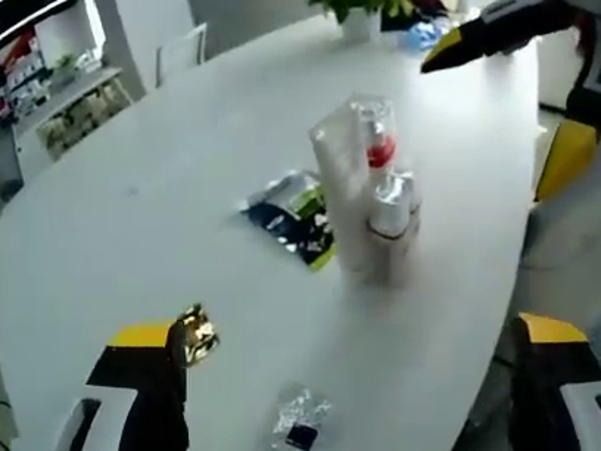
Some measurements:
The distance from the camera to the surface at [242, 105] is 68.5 centimetres.
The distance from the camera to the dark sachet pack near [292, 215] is 39.8 centimetres.
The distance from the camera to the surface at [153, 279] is 37.5 centimetres.
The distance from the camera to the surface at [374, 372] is 24.8 centimetres.
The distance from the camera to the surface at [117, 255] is 42.1 centimetres.
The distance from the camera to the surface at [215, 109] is 70.4 centimetres.
